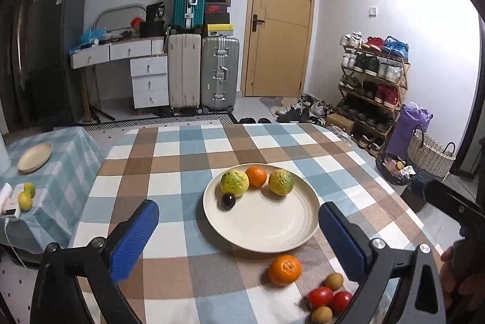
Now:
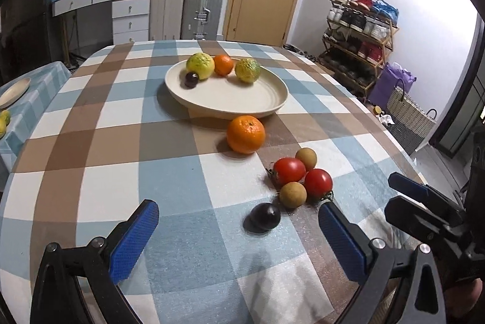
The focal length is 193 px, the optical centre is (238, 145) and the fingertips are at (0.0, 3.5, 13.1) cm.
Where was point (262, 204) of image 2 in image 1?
out of view
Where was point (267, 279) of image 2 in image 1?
out of view
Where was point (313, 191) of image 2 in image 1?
[337, 311]
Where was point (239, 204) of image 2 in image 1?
out of view
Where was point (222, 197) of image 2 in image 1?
[267, 322]
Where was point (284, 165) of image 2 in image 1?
[316, 295]
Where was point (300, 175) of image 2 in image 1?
[328, 300]
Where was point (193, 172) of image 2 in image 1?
[243, 305]
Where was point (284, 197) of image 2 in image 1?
[315, 319]
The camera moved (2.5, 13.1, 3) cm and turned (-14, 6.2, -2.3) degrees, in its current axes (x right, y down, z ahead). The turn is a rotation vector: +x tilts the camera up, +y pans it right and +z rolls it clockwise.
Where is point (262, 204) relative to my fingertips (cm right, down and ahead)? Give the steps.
Match in image 1: out of view, so can't triangulate
Depth ≈ 16.7 cm
Right of the camera ≈ 2.2 cm
Down from the camera ≈ 5.3 cm
From the fingertips = (right, down, depth) - fingertips = (2.2, 5.3, 16.7) - (0.0, 3.5, 13.1) = (2.2, 1.8, 3.6) cm
Would closing now pinch that exact spot? no
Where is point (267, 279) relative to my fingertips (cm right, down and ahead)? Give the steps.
Match in image 1: out of view, so can't triangulate
Depth ≈ 13.4 cm
Right of the camera ≈ 2.5 cm
Down from the camera ≈ 11.5 cm
From the fingertips = (right, down, depth) - fingertips = (2.5, 11.5, 13.4) - (0.0, 3.5, 13.1) = (2.5, 8.0, 0.3) cm
Would closing now pinch that exact spot? no
